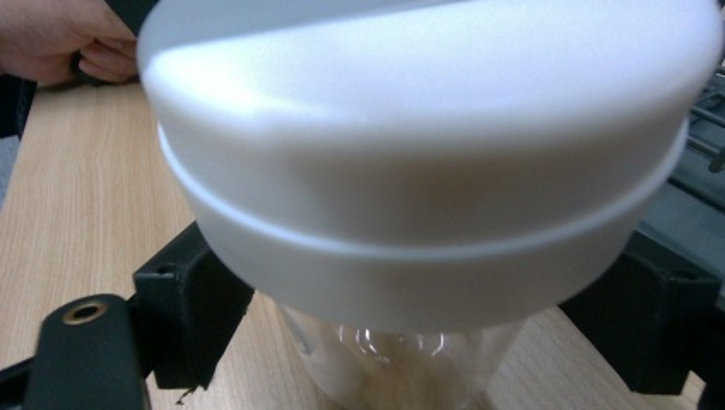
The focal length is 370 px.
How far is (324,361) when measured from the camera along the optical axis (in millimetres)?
112

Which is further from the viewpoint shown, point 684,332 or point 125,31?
point 125,31

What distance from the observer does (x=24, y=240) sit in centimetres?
17.9

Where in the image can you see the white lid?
(428, 154)

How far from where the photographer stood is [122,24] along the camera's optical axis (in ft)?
0.768

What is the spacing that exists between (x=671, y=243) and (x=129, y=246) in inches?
9.04

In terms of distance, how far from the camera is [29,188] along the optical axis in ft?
0.675

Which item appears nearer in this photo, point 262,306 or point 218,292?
point 218,292

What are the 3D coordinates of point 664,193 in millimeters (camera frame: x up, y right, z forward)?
(5, 125, 152)

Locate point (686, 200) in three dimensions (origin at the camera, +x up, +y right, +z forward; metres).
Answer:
(0.002, 0.131, 0.148)

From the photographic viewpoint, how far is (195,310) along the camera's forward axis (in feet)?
0.220

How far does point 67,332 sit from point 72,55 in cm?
29.2

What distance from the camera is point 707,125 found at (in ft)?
0.531

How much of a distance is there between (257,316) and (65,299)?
8.4 centimetres

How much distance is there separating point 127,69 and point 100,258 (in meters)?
0.171

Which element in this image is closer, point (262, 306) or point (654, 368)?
point (654, 368)

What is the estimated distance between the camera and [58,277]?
0.163 metres

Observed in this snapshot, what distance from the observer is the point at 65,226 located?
185 millimetres
